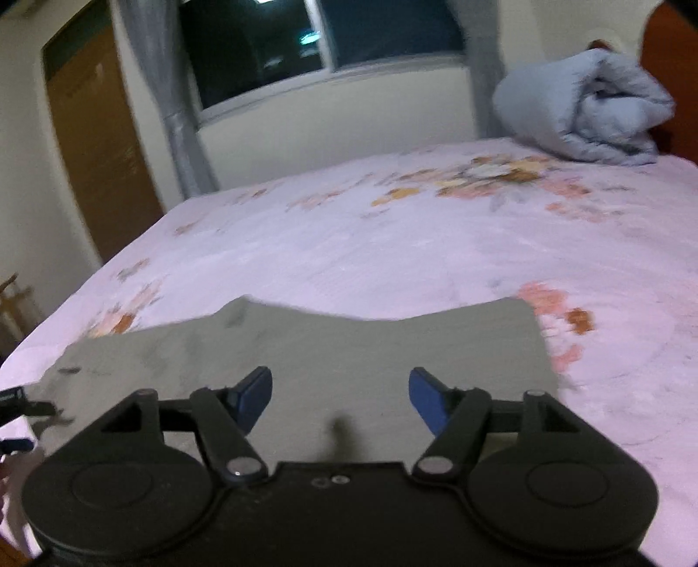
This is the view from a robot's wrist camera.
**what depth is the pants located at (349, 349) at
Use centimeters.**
approx. 27.7 cm

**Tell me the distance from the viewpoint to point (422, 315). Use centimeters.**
approx. 29.6 cm

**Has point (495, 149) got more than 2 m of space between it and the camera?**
no

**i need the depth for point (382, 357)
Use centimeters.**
approx. 26.1 cm

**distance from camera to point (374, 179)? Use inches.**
approx. 31.3 in

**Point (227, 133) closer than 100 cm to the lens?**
no

